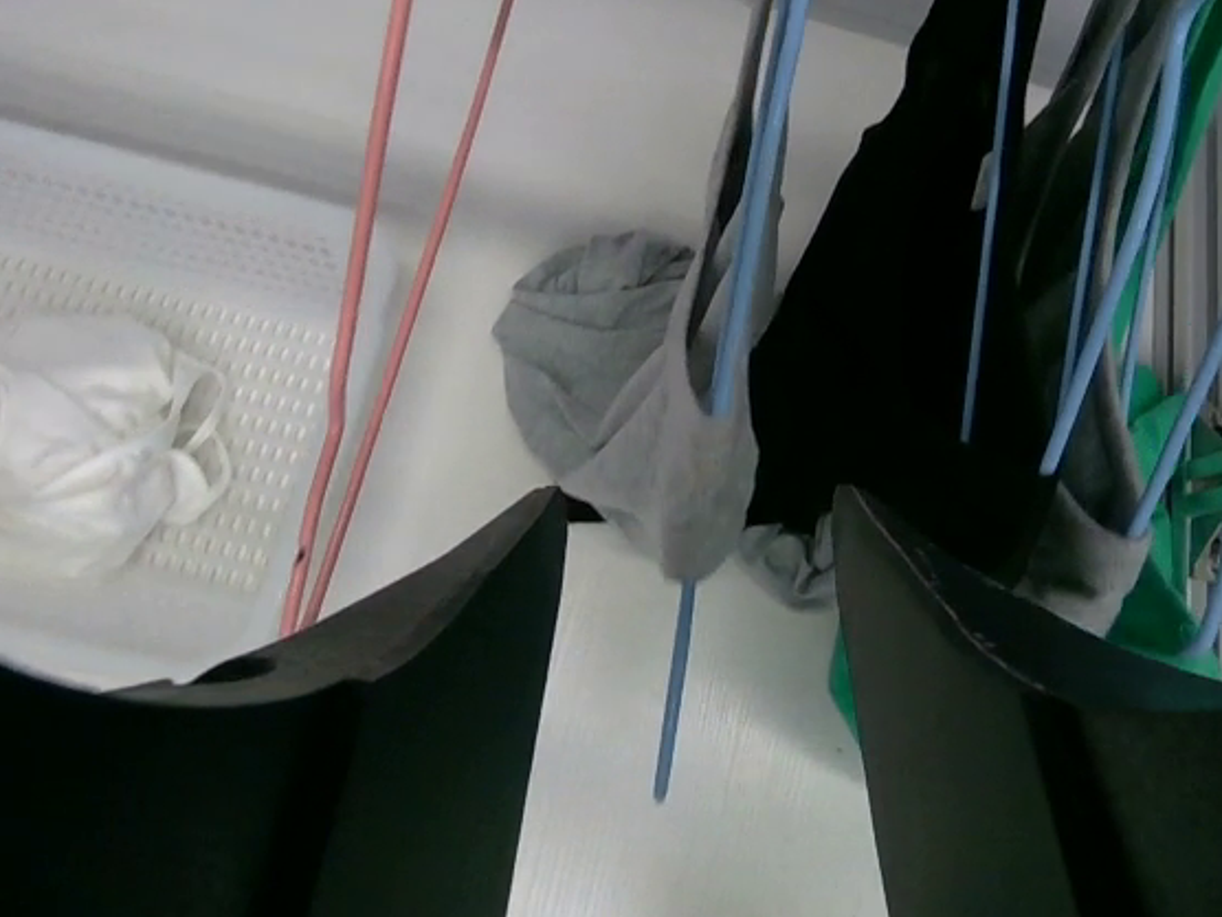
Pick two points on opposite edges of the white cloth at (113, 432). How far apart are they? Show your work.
Physical size ≈ 15.3 cm
Edge pixels: (113, 317), (113, 570)
Size in pixels = 570 - 317 = 253 px
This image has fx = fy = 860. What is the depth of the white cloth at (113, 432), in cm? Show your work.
Distance = focal length · physical size / size in pixels = 860 · 15.3 / 253 = 52.0 cm
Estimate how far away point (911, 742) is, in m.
0.095
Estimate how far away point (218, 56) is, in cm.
61.3
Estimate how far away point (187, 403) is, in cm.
54.1
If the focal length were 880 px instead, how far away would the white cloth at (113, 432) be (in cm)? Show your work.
Distance = focal length · physical size / size in pixels = 880 · 15.3 / 253 = 53.2 cm
